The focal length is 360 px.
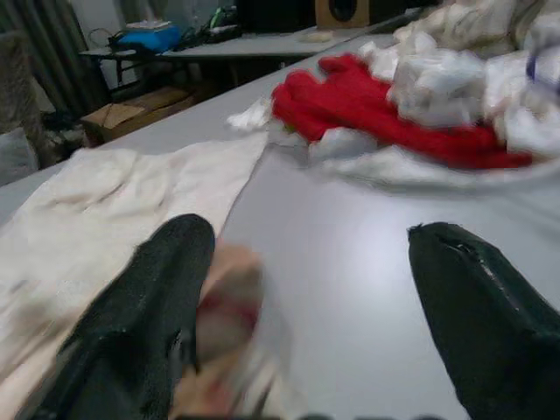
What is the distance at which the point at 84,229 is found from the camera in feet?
1.010

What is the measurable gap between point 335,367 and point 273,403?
0.047 metres

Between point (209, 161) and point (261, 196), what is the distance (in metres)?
0.111

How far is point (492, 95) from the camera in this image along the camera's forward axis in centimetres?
37.9

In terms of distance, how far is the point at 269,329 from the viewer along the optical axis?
23.2 centimetres

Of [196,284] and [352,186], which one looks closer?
[196,284]

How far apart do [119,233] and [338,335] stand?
0.189 meters

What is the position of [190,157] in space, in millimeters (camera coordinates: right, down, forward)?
(-122, -68, 461)

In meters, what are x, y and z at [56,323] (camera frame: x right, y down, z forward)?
(-0.120, 0.059, 0.186)

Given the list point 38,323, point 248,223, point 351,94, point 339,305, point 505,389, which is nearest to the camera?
point 505,389

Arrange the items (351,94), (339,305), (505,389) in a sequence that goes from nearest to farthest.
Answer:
(505,389) → (339,305) → (351,94)

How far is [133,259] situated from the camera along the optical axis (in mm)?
74

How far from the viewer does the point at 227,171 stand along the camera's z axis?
422 millimetres

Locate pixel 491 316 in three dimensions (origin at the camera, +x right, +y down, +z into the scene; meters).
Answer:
(0.038, 0.020, 0.066)

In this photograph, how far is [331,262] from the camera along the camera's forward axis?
0.277m

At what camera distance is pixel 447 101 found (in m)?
0.362

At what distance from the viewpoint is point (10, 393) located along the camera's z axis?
144mm

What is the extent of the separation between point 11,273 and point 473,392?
28.4 centimetres

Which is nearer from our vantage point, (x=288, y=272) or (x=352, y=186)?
(x=288, y=272)

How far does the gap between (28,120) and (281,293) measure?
110.0 cm

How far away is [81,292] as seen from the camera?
0.631 feet

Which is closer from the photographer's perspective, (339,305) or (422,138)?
(339,305)

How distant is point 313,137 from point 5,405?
1.136 ft
